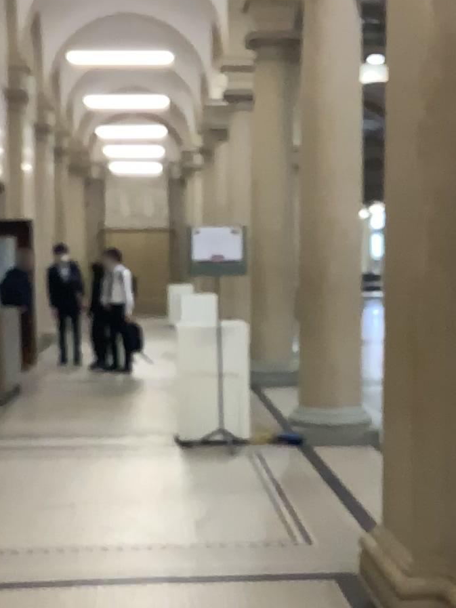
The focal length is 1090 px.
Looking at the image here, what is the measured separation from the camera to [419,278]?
4.62 meters

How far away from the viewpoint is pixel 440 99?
4.55 meters

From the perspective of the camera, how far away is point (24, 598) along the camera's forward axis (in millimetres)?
4765

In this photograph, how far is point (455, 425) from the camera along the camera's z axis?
457 cm
